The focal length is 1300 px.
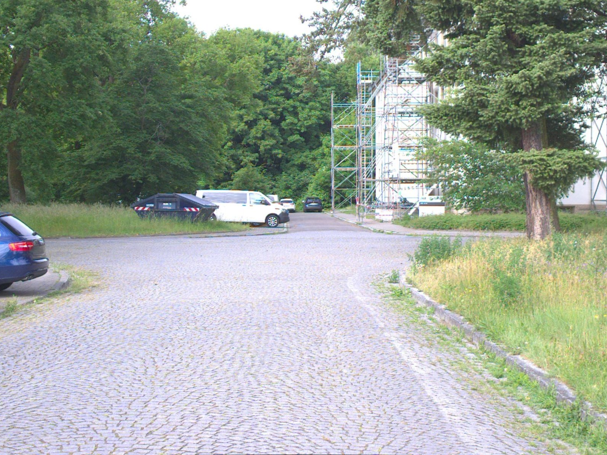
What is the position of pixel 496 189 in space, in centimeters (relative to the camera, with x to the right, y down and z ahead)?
(841, -167, 5678)

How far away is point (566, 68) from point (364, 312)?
10.3 metres

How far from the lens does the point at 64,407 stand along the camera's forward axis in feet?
30.8

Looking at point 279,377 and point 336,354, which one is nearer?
point 279,377

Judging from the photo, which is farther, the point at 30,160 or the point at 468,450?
the point at 30,160

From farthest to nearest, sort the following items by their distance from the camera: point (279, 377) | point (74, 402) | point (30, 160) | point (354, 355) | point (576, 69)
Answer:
point (30, 160) > point (576, 69) > point (354, 355) > point (279, 377) > point (74, 402)

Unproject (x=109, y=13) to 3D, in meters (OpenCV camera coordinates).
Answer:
(-11.12, -12.22, 74.38)

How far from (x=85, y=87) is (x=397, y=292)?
5501cm

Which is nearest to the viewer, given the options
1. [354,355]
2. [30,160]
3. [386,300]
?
[354,355]

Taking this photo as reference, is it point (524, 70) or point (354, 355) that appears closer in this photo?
point (354, 355)

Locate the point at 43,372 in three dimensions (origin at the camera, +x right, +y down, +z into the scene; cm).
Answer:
(-228, 126, 1138)

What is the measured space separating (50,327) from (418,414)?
766 centimetres

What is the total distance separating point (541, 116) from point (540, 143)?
5.33 feet

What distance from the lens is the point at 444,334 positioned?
50.7 ft

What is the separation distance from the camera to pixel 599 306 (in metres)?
14.2

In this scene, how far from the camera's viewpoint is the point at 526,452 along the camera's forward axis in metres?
8.37

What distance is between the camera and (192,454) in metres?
7.78

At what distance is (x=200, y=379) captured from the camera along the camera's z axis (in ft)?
35.6

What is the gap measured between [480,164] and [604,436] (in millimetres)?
49426

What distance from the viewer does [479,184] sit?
188 feet

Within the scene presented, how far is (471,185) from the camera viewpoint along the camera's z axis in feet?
194

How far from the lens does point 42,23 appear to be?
229 ft

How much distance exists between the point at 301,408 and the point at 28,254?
1227 centimetres
